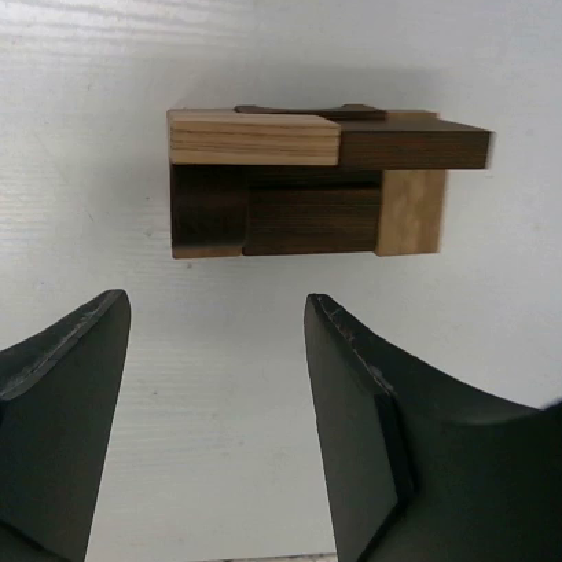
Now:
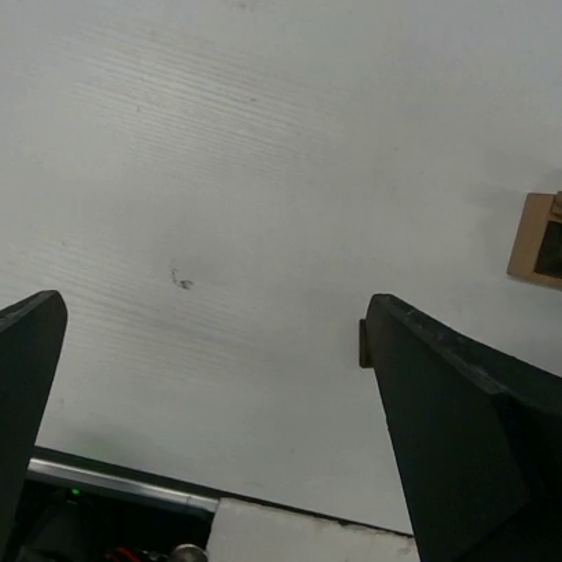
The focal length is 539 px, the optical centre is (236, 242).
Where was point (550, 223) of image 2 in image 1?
[171, 164]
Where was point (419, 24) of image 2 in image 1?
out of view
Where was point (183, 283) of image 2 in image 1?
out of view
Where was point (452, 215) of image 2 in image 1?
[55, 172]
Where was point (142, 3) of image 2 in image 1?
out of view
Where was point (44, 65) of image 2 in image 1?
out of view
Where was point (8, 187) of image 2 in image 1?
out of view
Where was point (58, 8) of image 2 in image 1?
out of view
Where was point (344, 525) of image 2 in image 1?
out of view
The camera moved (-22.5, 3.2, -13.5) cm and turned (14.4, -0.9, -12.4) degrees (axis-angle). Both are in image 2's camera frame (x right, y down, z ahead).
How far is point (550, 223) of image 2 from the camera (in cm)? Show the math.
In image 1: (171, 164)
Lens distortion: small
Corrected for the turn = (171, 164) rotated by (-14.4, 0.9, 12.4) degrees = (184, 288)
Shift in x = 184 - 550 = -366 px
Pixels from centre = 184 - 236 = -52 px
Depth = (focal length * move right - pixels from centre * move ahead) / shift = (539 * (-22.5) - (-52) * (-13.5)) / (-366) = (-12127.5 - 702) / (-366) = -12829.5 / (-366) = 35.1 cm
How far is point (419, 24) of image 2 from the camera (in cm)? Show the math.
In image 1: out of view, so can't triangulate
Depth by eye ~ 35.8 cm
